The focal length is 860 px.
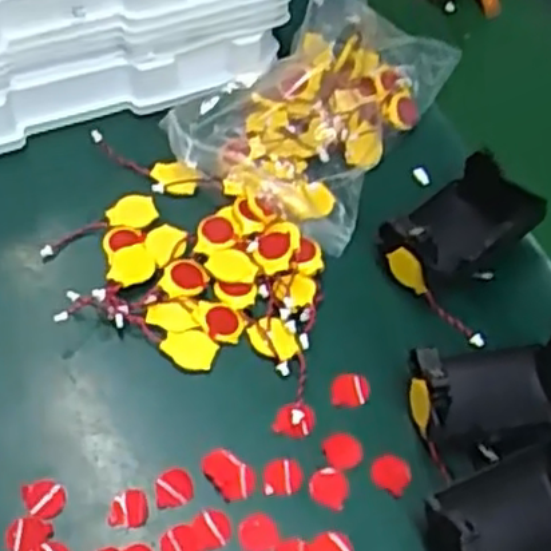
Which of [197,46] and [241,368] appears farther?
[197,46]

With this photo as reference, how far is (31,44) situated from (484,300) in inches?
9.94

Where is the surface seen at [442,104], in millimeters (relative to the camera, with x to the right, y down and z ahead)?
(91, -93, 485)

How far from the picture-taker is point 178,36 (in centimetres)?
45.3

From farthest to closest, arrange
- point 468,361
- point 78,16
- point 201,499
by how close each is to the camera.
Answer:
point 78,16
point 468,361
point 201,499

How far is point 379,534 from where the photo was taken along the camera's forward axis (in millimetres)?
342

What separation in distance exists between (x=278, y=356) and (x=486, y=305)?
101 mm

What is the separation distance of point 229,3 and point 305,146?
8.3 cm

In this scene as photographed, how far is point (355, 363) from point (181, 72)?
7.34 inches

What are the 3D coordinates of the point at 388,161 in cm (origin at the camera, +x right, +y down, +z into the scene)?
(5.9, -5.9, 45.7)

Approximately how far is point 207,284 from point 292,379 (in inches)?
2.42

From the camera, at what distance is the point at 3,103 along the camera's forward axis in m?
0.435

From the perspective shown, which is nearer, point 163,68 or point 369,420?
point 369,420

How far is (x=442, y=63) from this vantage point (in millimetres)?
498

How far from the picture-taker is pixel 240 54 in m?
0.472

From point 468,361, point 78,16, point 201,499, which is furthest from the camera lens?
point 78,16

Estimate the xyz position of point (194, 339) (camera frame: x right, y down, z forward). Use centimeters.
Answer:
(-3.7, 2.9, 38.6)

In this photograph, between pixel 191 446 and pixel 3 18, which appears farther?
pixel 3 18

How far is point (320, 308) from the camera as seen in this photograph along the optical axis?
1.318 ft

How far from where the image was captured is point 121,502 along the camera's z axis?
340mm

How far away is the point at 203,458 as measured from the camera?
0.355 metres

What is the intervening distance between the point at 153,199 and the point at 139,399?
11.0 cm

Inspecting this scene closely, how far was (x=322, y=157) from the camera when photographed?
444mm
